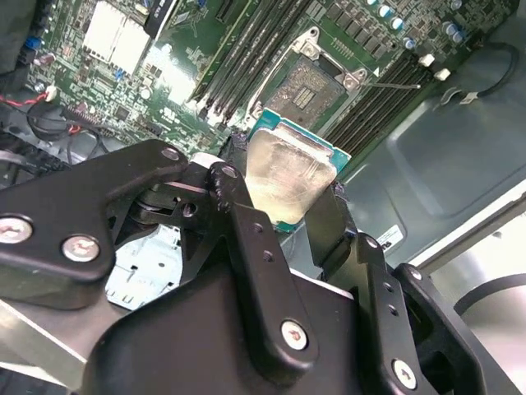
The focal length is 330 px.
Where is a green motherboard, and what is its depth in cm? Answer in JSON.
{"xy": [222, 61], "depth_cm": 27.4}
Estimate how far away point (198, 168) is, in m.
0.116
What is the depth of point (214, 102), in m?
0.300
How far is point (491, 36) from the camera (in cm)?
26.1
